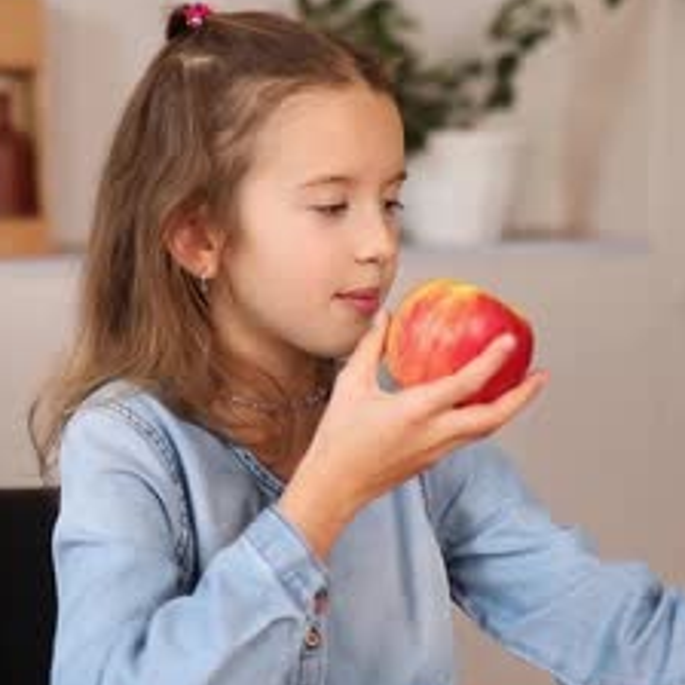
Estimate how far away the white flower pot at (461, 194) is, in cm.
248.2
